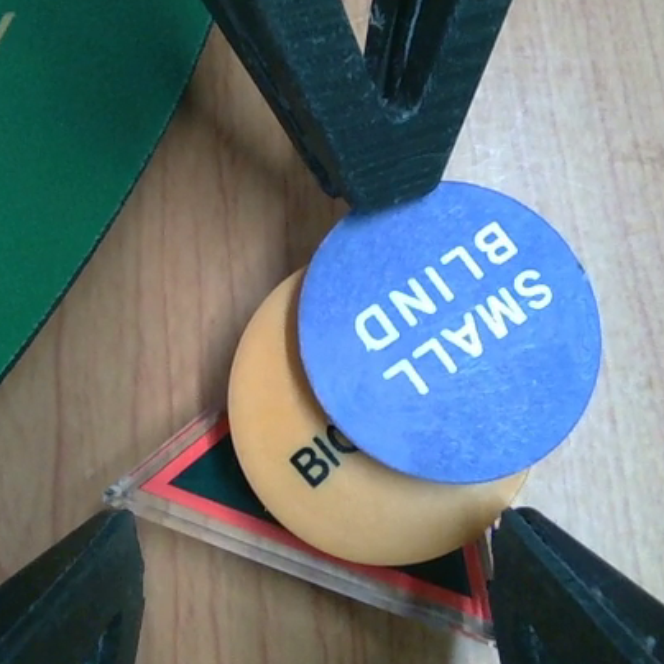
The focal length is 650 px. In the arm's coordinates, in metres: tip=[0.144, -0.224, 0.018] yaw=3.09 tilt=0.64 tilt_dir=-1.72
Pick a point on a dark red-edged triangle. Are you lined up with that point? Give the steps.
Dark red-edged triangle: at (202, 479)
Where the gripper would land if lowered straight down: (314, 551)
Offset right in the image ≈ -0.018 m
Offset up in the image ≈ 0.010 m
Image right, in the arm's axes = (cos(yaw), sin(yaw)) = (cos(3.09), sin(3.09)) = (-0.999, 0.052)
Image up, in the arm's axes = (-sin(yaw), cos(yaw)) = (-0.052, -0.999)
Move = offset right * image right + offset up * image up = -0.018 * (-0.999, 0.052) + 0.010 * (-0.052, -0.999) = (0.017, -0.011) m
Target = tip + move = (0.144, -0.224) + (0.017, -0.011) = (0.161, -0.235) m
Length of the move = sqrt(0.017^2 + (-0.011)^2) = 0.02025 m
Lined up (within 0.02 m)? 0.02025 >= 0.02, so no
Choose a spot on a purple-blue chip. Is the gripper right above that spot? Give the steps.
Purple-blue chip: at (451, 339)
Where the gripper would land if lowered straight down: (314, 551)
Offset right in the image ≈ 0.020 m
Offset up in the image ≈ 0.030 m
Image right, in the arm's axes = (cos(yaw), sin(yaw)) = (cos(3.09), sin(3.09)) = (-0.999, 0.052)
Image up, in the arm's axes = (-sin(yaw), cos(yaw)) = (-0.052, -0.999)
Move = offset right * image right + offset up * image up = 0.020 * (-0.999, 0.052) + 0.030 * (-0.052, -0.999) = (-0.022, -0.029) m
Target = tip + move = (0.144, -0.224) + (-0.022, -0.029) = (0.122, -0.253) m
Length of the move = sqrt((-0.022)^2 + (-0.029)^2) = 0.036 m
Lined up (within 0.02 m)? 0.036 >= 0.02, so no
